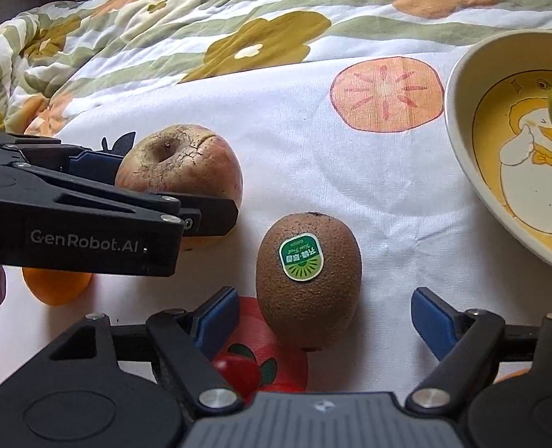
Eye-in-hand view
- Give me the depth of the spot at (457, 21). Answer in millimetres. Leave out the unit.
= 517
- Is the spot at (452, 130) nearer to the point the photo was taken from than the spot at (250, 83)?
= yes
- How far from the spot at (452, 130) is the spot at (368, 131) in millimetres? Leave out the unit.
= 68
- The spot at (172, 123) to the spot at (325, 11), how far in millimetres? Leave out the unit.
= 489
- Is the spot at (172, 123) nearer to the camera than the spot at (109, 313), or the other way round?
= spot at (109, 313)
